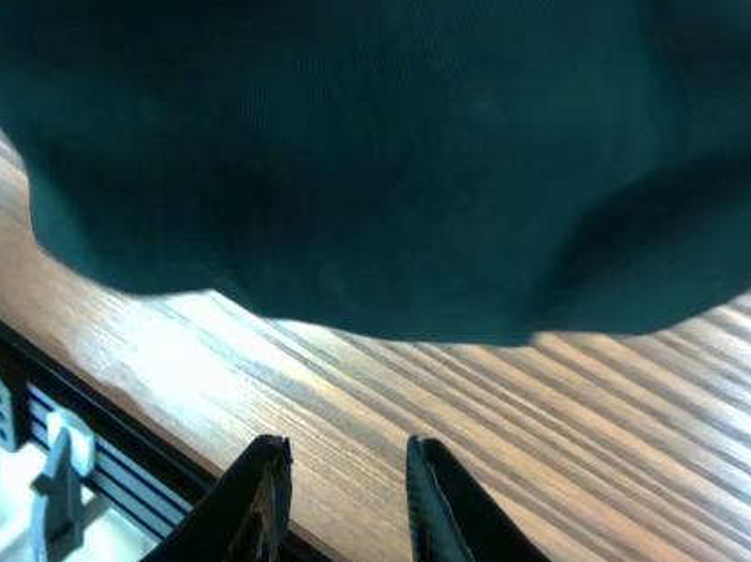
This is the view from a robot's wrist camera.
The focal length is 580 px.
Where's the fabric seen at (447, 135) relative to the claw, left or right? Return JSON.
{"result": "right"}
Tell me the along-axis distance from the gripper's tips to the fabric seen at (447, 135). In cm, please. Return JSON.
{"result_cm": 8.9}
